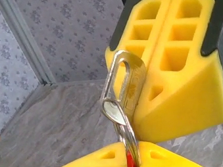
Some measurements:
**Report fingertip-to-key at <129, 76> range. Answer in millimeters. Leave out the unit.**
30

